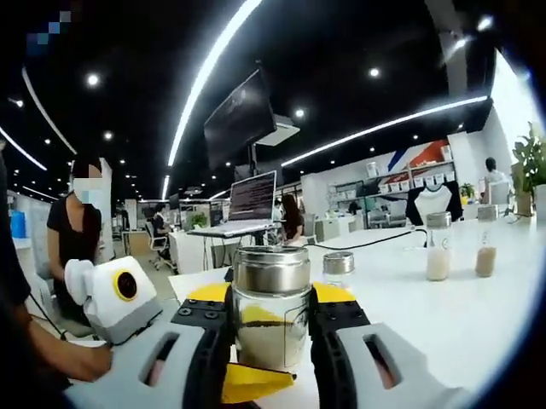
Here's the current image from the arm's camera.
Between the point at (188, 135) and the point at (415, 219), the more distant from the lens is the point at (188, 135).
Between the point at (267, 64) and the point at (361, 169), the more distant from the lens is the point at (361, 169).
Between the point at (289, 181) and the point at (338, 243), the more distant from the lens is the point at (289, 181).
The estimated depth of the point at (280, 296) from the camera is 0.08 metres.
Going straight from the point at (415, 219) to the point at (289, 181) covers 5.27 metres.
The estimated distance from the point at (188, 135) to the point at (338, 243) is 4.01 metres.
